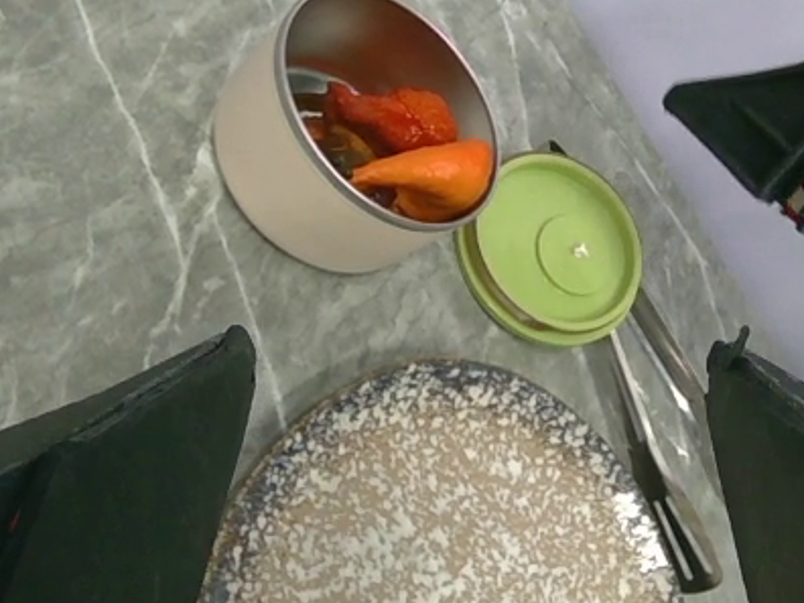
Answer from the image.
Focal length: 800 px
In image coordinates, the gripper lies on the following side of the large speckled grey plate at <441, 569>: right.
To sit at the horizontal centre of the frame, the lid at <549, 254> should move left.
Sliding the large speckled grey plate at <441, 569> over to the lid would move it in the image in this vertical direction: up.
